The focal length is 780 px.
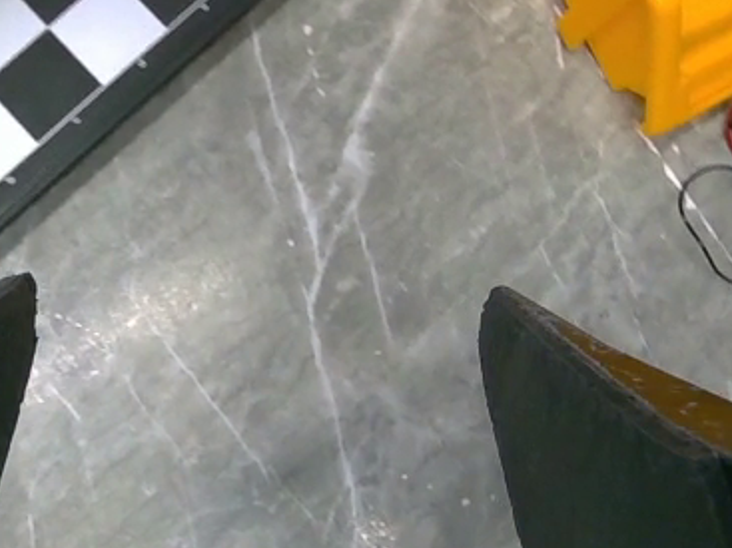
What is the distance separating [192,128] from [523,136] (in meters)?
0.14

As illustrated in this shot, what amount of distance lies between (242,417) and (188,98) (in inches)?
5.42

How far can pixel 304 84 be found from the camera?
1.101 ft

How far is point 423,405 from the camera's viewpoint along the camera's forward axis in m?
0.33

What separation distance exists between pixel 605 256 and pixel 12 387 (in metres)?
0.26

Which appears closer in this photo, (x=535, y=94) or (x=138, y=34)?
(x=138, y=34)

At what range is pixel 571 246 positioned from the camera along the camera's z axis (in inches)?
13.38

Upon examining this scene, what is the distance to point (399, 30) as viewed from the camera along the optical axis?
0.34 m

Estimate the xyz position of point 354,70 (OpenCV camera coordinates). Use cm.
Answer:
(-0.5, -8.9, 33.8)

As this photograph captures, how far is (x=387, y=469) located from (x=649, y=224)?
0.496 ft

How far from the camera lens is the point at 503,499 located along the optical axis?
0.33 meters

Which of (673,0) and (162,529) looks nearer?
(673,0)

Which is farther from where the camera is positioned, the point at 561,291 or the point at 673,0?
the point at 561,291

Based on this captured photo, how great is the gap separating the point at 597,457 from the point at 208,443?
244mm

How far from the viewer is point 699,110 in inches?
12.56

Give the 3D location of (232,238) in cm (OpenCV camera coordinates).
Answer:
(-5.7, -1.5, 32.7)

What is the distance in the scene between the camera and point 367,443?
32.5 cm

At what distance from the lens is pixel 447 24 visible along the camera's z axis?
0.34 m

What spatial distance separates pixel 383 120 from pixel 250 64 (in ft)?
0.21

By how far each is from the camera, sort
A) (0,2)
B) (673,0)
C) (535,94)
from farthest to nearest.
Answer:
(535,94) > (0,2) > (673,0)

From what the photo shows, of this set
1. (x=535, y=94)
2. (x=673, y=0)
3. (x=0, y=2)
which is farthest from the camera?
(x=535, y=94)

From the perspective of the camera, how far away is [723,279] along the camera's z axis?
0.34 m

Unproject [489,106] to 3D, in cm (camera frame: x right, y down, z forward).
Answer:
(5.3, -7.3, 34.2)
